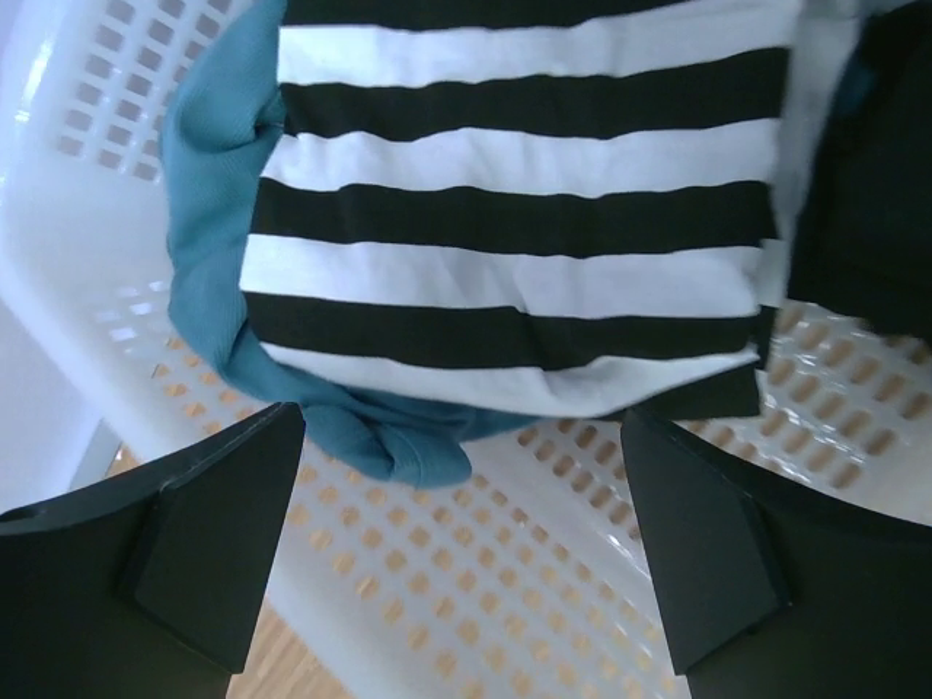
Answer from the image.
To bring the tool in line with the basket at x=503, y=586, nudge it right.
Measured from the fingertips, the teal cloth at x=224, y=117 is 13.4 cm away.
Moving straight along its axis, the tool tip reaches the level of the striped cloth at x=513, y=217 after 6.2 cm.
The lateral offset of the striped cloth at x=513, y=217 from the gripper fingertips is 1.6 cm right.
